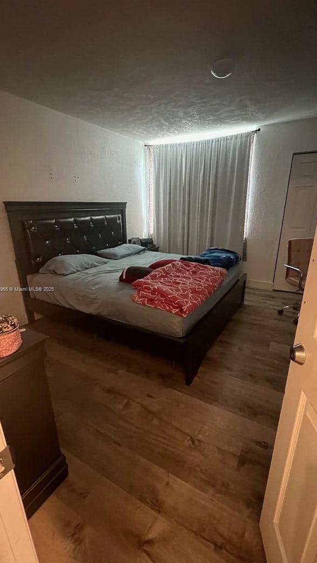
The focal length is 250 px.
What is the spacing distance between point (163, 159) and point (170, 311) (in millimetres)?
3731

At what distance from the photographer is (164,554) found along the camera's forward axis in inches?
41.6

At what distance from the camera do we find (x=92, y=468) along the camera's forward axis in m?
1.41

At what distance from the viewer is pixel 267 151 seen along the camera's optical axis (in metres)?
4.01

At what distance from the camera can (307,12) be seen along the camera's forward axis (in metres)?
1.62

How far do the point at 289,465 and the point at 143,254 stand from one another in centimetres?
349

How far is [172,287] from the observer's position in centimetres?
221

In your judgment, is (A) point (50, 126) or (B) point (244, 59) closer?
(B) point (244, 59)

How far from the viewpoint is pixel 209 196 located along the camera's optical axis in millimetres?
4498

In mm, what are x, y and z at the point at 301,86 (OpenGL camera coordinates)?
(1423, 1949, -2607)

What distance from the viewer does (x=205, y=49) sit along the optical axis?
1.97m

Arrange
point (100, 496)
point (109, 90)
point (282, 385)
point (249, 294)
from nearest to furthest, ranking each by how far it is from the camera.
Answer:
1. point (100, 496)
2. point (282, 385)
3. point (109, 90)
4. point (249, 294)

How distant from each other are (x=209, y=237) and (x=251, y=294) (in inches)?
49.4

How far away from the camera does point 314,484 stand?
67 centimetres

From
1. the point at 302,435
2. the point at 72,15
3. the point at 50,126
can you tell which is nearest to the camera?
the point at 302,435

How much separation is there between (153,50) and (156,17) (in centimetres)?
33

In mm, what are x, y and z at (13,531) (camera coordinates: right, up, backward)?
(-356, -612, -592)

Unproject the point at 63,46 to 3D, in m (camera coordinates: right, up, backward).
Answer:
(-0.70, 1.72, -1.89)

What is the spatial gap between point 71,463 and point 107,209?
3450 mm

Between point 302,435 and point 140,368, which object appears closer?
point 302,435

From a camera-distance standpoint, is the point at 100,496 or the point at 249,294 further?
the point at 249,294

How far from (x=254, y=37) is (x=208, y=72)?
0.51m

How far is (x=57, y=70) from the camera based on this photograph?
222 cm
